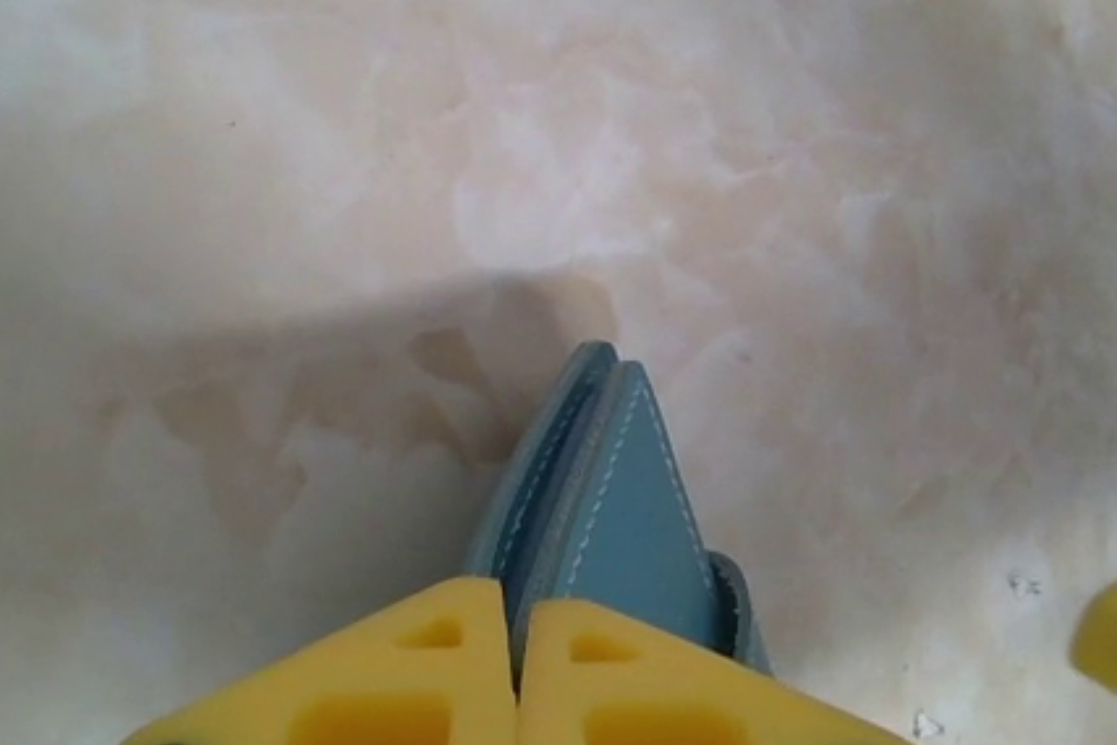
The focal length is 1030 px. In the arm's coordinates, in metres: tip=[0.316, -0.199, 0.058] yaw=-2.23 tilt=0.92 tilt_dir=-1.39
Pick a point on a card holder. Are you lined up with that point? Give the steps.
Card holder: at (605, 497)
Where the gripper would land if it went straight down: (281, 593)
Gap right in the image ~ 0.022 m
Gap up in the image ~ 0.013 m
Image right, in the arm's axes = (cos(yaw), sin(yaw)) = (cos(-2.23), sin(-2.23)) = (-0.612, -0.790)
Image up, in the arm's axes = (-sin(yaw), cos(yaw)) = (0.790, -0.612)
Move = gap right * image right + gap up * image up = 0.022 * (-0.612, -0.790) + 0.013 * (0.790, -0.612) = (-0.003, -0.025) m
New position = tip + move = (0.316, -0.199) + (-0.003, -0.025) = (0.313, -0.224) m
Length of the move = sqrt((-0.003)**2 + (-0.025)**2) = 0.025 m
Lined up (within 0.02 m)? 0.025 >= 0.02, so no
